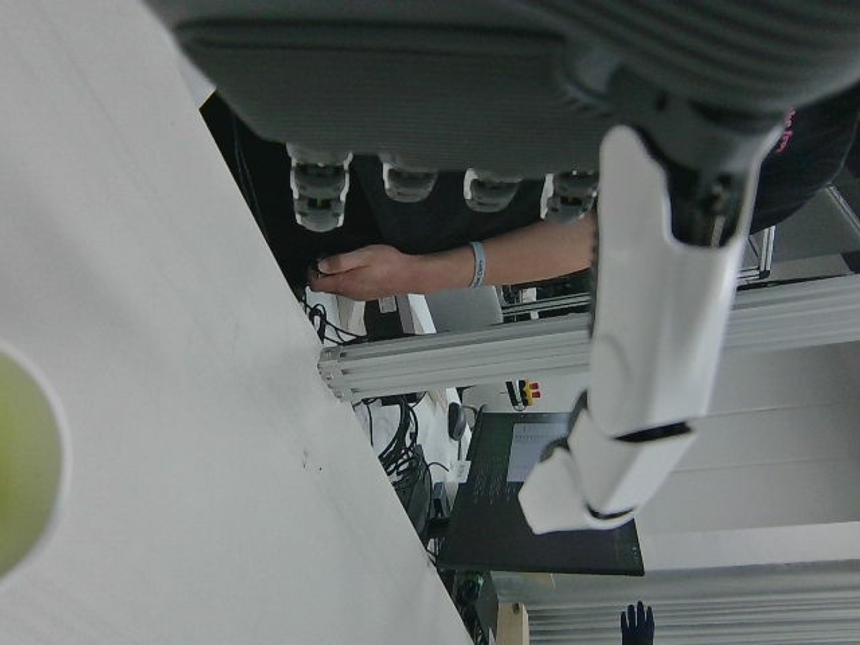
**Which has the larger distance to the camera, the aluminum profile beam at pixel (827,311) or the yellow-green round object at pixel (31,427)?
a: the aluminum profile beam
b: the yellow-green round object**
a

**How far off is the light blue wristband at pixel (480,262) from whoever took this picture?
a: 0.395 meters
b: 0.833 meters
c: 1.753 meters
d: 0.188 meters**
b

